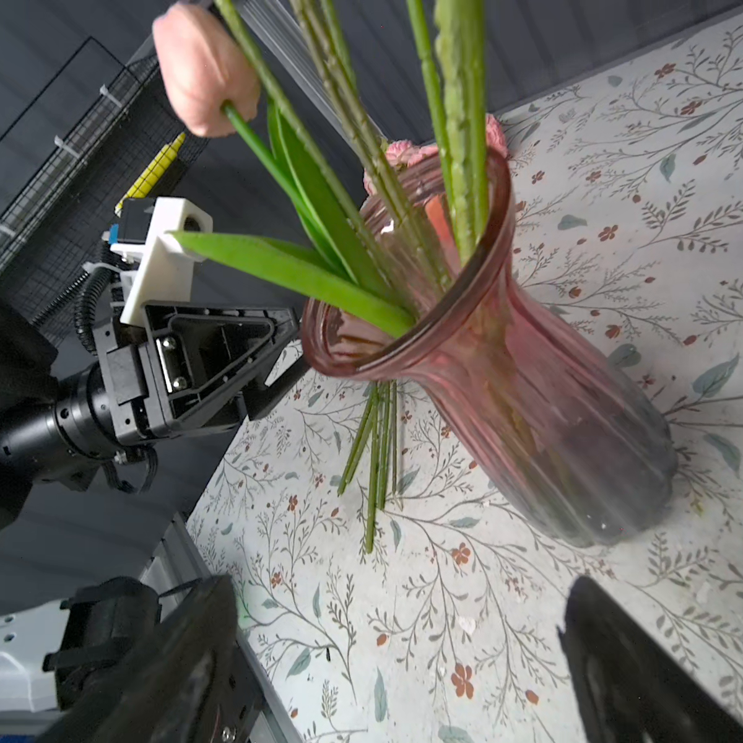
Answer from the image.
Query: Still short of the vase at (x=567, y=439) after the jaws advance 1.9 inches straight ahead? Yes or no?
Result: Yes.
Query: Would the gripper have to move left or right to meet the vase at (x=567, y=439)?
Result: Right.
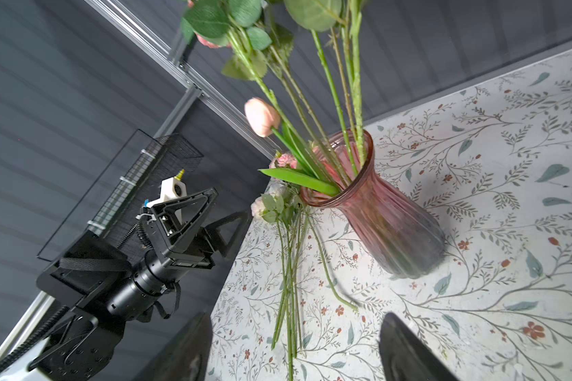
Query: Still short of the vase at (x=399, y=232) after the jaws advance 13 inches straight ahead? Yes or no?
Result: No.
Query: Would the gripper have to move left or right to meet the vase at (x=399, y=232)?
Result: Right.
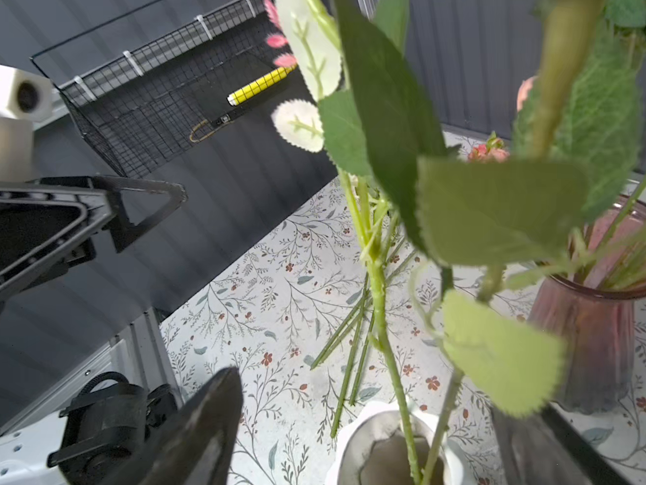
Query: Still short of the white vase at (x=376, y=425) after the jaws advance 1 inch straight ahead? Yes or no?
Result: Yes.
